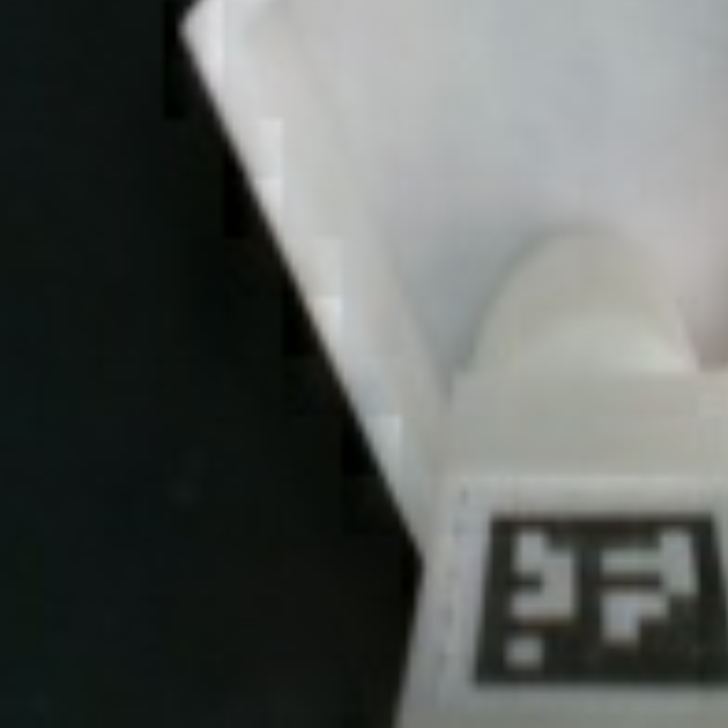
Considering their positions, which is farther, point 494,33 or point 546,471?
point 494,33

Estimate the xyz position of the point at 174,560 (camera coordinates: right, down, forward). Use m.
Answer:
(-0.026, 0.016, 0.171)

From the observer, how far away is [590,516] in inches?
3.54

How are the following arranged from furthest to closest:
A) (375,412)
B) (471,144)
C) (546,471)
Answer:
(471,144) > (375,412) > (546,471)

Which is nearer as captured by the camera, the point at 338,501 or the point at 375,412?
the point at 375,412

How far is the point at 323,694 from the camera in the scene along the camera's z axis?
0.565 ft

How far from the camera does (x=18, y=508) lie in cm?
17.2

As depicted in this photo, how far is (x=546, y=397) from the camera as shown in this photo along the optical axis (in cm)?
10.2

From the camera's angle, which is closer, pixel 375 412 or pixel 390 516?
pixel 375 412

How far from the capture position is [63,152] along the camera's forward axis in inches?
6.43

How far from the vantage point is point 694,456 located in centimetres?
9.5

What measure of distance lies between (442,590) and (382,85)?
0.077 metres

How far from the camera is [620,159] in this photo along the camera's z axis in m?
0.154

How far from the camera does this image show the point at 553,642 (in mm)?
80

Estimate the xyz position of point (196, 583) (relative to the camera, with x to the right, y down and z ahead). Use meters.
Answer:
(-0.023, 0.018, 0.171)

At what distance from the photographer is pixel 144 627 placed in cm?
17.3

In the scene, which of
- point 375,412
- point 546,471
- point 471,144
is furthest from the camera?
point 471,144

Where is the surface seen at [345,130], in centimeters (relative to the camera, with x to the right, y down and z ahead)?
(-0.2, -1.7, 15.7)

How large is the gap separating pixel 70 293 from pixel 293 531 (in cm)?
3.5

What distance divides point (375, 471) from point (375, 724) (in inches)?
0.86

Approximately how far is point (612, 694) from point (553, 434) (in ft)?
0.077

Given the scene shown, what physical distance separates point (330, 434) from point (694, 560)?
0.280 feet

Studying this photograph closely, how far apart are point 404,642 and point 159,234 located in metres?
0.047
